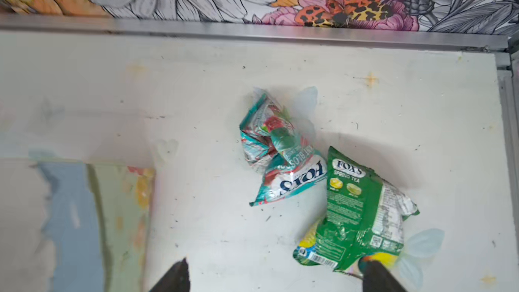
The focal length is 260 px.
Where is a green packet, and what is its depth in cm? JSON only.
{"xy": [357, 216], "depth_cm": 30.8}
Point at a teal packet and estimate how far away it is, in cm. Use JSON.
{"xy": [274, 149], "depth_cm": 32.0}
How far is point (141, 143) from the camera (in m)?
0.389
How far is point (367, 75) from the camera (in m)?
0.406
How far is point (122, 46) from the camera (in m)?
0.420
